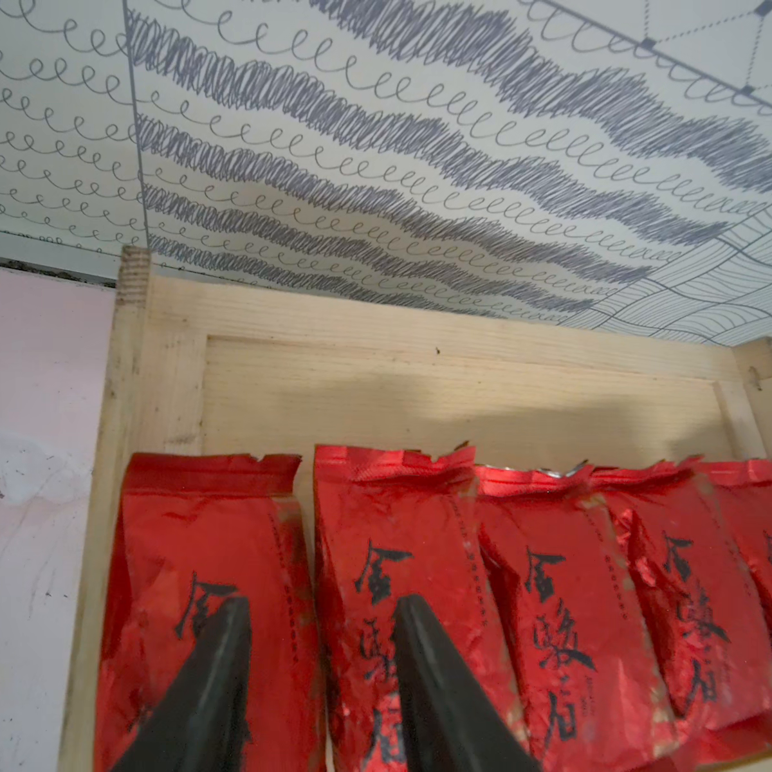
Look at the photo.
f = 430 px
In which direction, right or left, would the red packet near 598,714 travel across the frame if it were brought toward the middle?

left

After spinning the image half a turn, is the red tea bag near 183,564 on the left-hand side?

no

